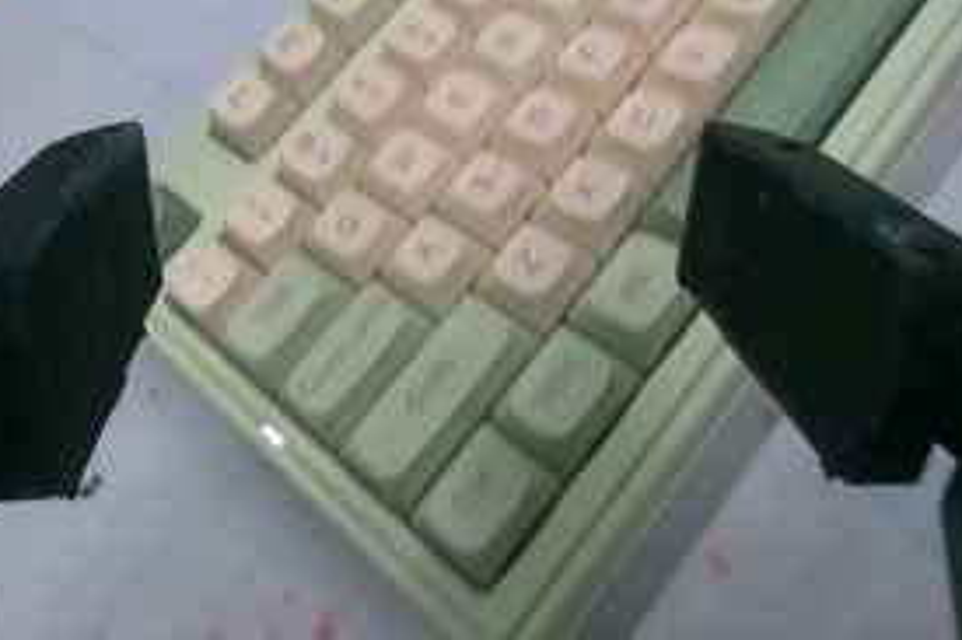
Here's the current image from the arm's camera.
Q1. If rows were numbered upward starting from the bottom edge, which of the Ctrl key at 491,494 or the green spacebar at 799,89 would be in a lower-numbered row?
A1. the Ctrl key

Q2. From the camera's view, a person staring at the Ctrl key at 491,494 hears 'look at the green spacebar at 799,89'. Which way do they turn, left or right?
A2. right

Q3. If a flashlight at the green spacebar at 799,89 were aimed straight at the Ctrl key at 491,494, which way across the photo would its beam point, right or left?
A3. left

